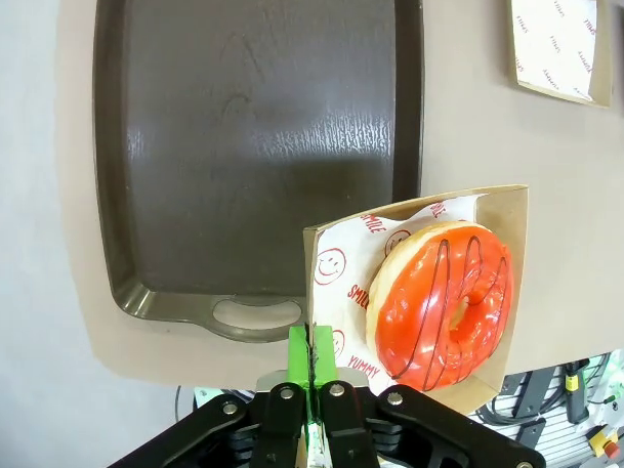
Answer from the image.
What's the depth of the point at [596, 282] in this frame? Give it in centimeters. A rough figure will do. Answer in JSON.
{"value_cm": 37}

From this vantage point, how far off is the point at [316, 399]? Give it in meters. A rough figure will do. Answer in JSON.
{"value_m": 0.11}

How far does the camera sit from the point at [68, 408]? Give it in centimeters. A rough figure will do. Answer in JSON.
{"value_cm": 98}

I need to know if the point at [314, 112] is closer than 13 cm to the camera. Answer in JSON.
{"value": false}

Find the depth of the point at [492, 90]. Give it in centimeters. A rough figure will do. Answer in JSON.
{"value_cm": 31}

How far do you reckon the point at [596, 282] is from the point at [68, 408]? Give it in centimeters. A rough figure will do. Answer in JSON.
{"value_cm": 145}

